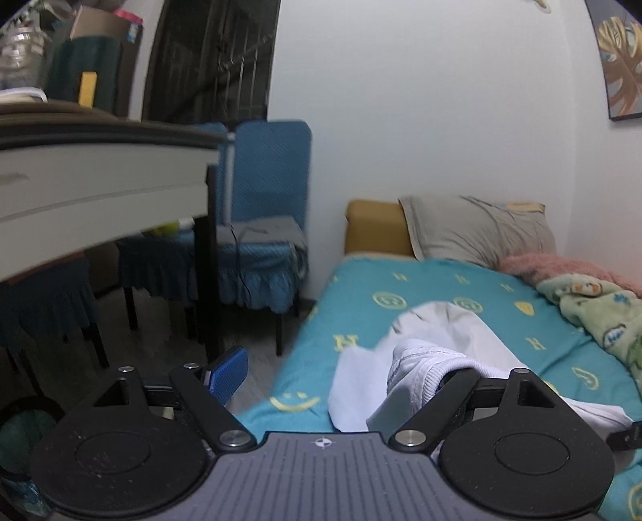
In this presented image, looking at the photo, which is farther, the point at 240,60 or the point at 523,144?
the point at 240,60

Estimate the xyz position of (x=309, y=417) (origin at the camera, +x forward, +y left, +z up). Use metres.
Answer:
(0.322, 0.017, -0.161)

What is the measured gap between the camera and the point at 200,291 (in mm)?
755

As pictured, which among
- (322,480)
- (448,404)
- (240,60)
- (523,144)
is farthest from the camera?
(240,60)

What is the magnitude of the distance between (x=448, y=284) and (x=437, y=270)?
90 mm

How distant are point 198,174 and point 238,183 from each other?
0.720 meters

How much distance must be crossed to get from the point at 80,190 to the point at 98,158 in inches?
2.25

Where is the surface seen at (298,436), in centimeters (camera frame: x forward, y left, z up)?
(6.1, 0.6, -3.6)

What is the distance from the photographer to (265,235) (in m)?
1.052

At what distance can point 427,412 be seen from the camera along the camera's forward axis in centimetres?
7.1

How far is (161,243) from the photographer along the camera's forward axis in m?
0.978

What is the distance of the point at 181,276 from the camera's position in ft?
3.339

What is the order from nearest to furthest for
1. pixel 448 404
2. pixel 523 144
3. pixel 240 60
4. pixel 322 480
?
pixel 322 480
pixel 448 404
pixel 523 144
pixel 240 60

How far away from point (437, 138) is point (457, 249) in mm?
532

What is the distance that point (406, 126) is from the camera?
1139 mm

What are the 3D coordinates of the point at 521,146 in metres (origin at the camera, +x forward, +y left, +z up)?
(1.048, -0.909, 0.615)

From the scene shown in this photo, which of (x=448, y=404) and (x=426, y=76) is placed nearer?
(x=448, y=404)

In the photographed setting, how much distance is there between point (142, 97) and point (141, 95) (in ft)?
0.070

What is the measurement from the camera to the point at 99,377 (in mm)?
815

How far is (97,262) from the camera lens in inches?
51.82

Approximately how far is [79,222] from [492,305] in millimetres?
881

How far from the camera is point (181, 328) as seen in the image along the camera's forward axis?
1.208 metres
